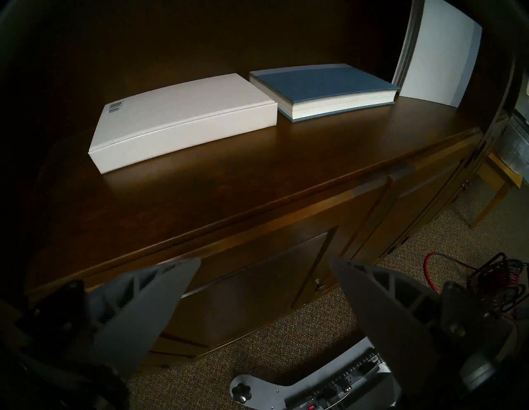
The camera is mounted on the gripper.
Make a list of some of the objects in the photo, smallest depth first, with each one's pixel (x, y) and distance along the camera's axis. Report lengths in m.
- white book: [129, 130], 0.215 m
- wooden cabinet: [245, 281], 0.269 m
- blue book: [300, 93], 0.286 m
- wooden cabinet: [414, 184], 0.295 m
- wooden cabinet: [153, 362], 0.421 m

